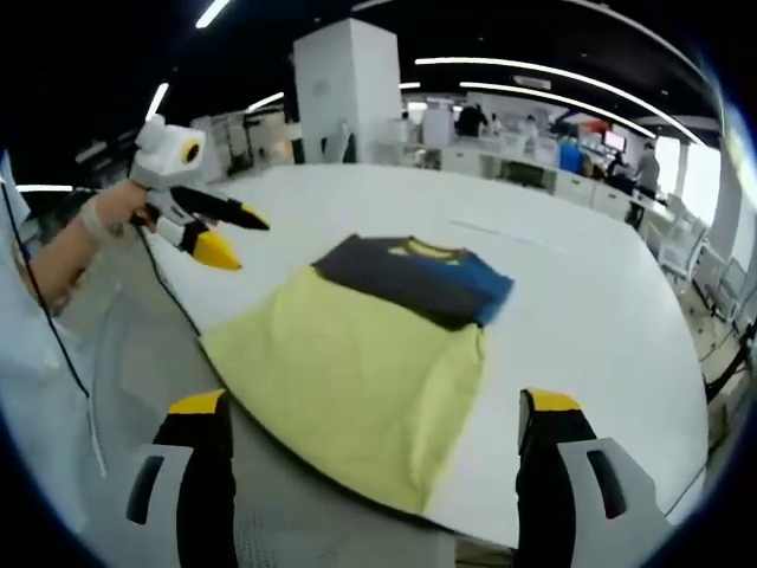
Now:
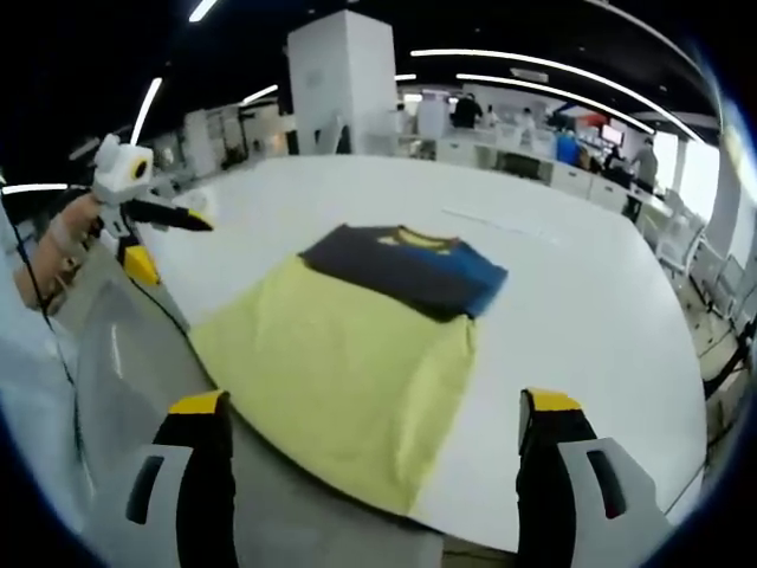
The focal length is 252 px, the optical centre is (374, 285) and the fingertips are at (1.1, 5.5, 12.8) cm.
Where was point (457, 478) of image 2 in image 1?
[467, 479]
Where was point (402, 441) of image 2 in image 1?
[416, 445]
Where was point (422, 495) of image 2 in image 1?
[435, 497]
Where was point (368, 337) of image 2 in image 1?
[381, 346]
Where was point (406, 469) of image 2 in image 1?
[420, 471]
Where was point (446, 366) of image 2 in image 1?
[457, 373]
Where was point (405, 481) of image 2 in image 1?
[419, 483]
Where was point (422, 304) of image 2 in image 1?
[433, 313]
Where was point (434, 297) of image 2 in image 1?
[444, 306]
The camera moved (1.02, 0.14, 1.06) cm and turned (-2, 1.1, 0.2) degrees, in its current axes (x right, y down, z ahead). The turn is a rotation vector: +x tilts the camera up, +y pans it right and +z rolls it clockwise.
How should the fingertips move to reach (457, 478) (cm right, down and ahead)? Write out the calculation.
In image 1: (467, 479)
Lens distortion: too large to triangulate
Estimated depth ≈ 16.2 cm
Right of the camera ≈ 7.2 cm
Down from the camera ≈ 16.9 cm
Offset = (right, down, depth) - fingertips = (7.2, 16.9, 16.2) - (1.1, 5.5, 12.8) = (6.1, 11.4, 3.4) cm
Between the fingers? no
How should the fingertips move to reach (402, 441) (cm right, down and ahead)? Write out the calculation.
In image 1: (416, 445)
Lens distortion: too large to triangulate
Estimated depth ≈ 19.2 cm
Right of the camera ≈ 2.6 cm
Down from the camera ≈ 14.0 cm
Offset = (right, down, depth) - fingertips = (2.6, 14.0, 19.2) - (1.1, 5.5, 12.8) = (1.5, 8.5, 6.4) cm
Between the fingers? no
